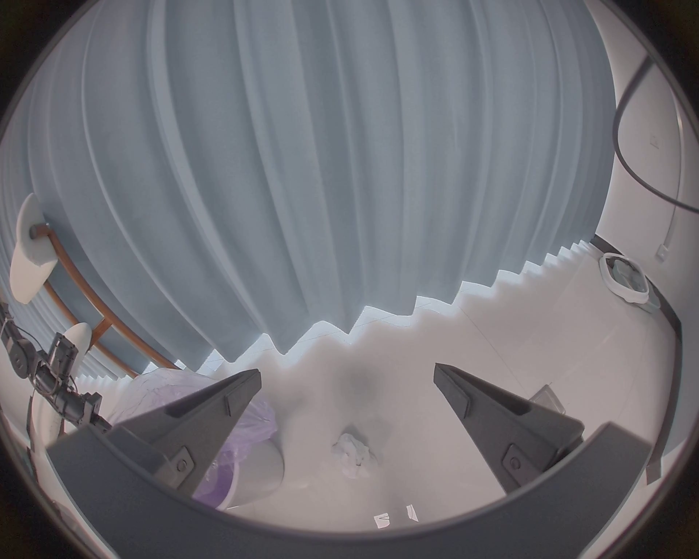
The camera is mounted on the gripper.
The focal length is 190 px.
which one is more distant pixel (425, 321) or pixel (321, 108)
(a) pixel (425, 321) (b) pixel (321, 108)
a
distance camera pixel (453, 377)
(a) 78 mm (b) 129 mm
a
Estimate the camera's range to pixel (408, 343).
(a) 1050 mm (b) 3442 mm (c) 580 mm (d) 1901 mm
c
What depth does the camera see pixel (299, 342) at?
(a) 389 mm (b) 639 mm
b
